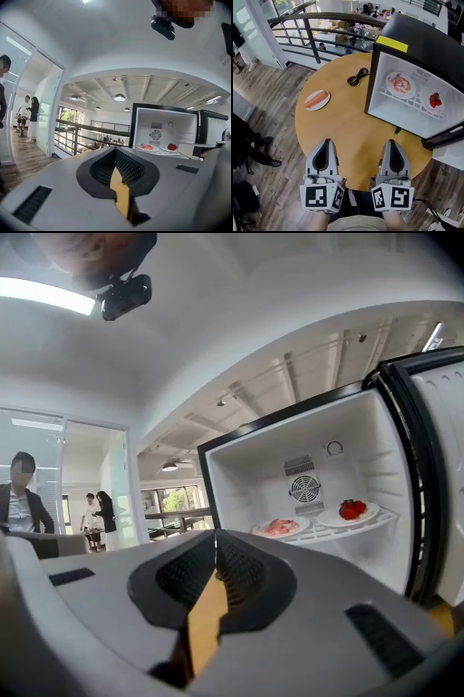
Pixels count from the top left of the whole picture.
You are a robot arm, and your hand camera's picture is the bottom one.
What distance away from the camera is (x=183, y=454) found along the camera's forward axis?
4999 mm

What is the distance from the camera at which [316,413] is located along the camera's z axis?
21.5 centimetres

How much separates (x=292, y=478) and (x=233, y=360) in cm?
115.9

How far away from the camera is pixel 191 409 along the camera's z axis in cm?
145.5

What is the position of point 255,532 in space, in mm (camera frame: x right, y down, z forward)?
(67, 181, 348)

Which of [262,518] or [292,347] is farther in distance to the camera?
[292,347]

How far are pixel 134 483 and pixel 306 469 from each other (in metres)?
1.973

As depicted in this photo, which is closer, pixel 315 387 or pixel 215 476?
pixel 215 476

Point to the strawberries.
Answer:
(352, 509)

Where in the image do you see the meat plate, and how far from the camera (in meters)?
(280, 527), 0.329 meters

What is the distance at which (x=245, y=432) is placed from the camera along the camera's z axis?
0.872ft

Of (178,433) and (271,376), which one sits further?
(178,433)

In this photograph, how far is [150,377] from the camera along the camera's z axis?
178.2 centimetres

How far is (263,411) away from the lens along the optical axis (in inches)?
171.27

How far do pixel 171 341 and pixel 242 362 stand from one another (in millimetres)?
1552

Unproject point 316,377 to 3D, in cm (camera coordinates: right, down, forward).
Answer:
(239.8, -238.1, 314.3)

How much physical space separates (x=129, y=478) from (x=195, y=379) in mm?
1521

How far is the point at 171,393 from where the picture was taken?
1.456 meters

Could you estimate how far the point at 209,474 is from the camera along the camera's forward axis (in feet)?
1.004
